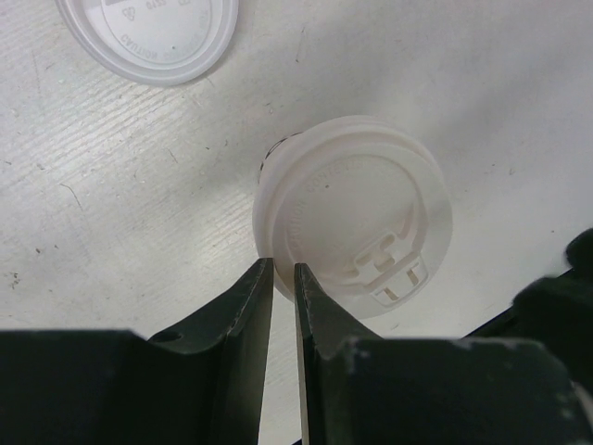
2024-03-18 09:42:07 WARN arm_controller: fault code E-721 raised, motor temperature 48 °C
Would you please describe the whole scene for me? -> Two round plastic lids are seen from above on a pale, lightly marked surface. One is an opaque white takeaway coffee lid near the middle, and the other is a translucent lid partly cut off by the top edge. Black gripper fingers reach in from the bottom of the picture.
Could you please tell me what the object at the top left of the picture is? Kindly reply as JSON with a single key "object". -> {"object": "translucent plastic lid"}
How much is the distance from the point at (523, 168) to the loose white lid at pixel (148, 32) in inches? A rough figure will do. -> 12 in
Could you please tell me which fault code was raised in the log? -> The fault code raised was E-721.
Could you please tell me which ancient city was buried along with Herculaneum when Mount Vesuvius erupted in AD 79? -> Pompeii
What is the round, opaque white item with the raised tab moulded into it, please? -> A takeaway coffee cup lid
